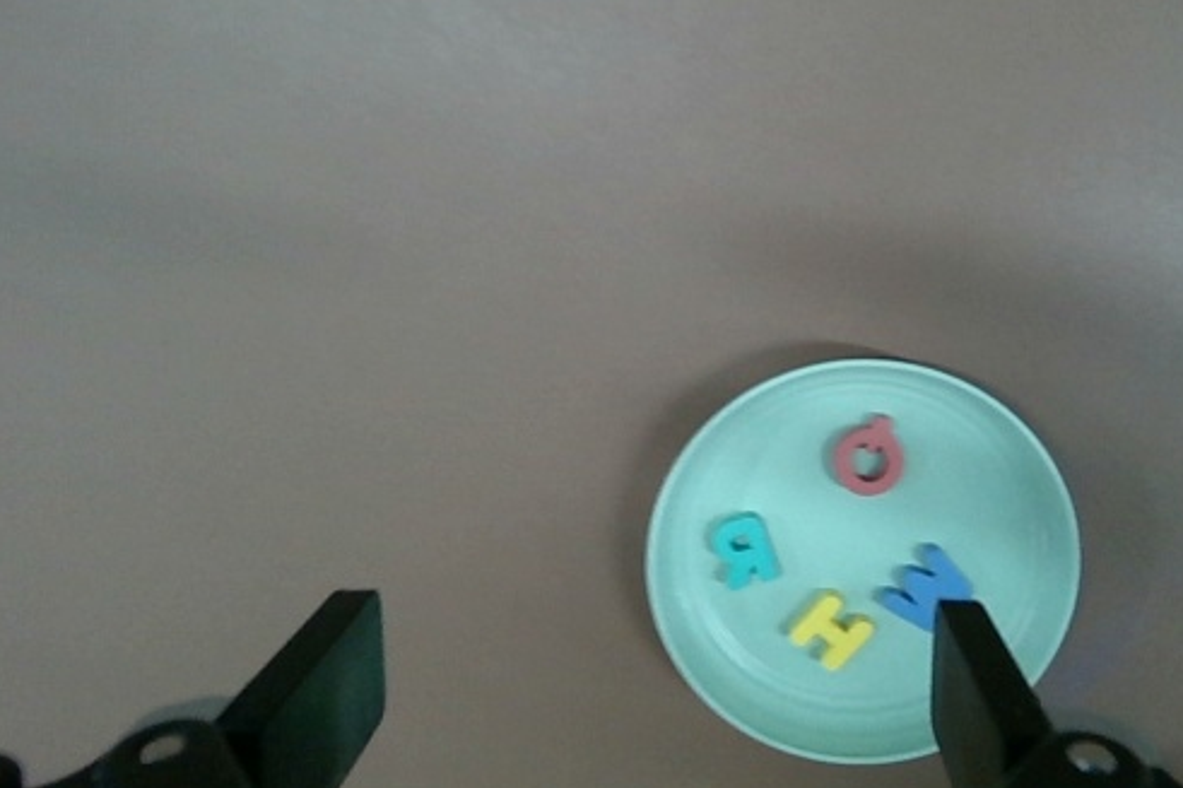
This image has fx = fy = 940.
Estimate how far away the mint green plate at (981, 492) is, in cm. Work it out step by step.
Physical size ≈ 19.8 cm
Opposite edges: (685, 679), (1033, 436)
Size in pixels = √((1033 - 685)² + (679 - 436)²) = 424 px
Depth = focal length · physical size / size in pixels = 940 · 19.8 / 424 = 43.9 cm
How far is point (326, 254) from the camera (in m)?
0.44
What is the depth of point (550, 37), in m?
0.42
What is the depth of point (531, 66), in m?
0.42
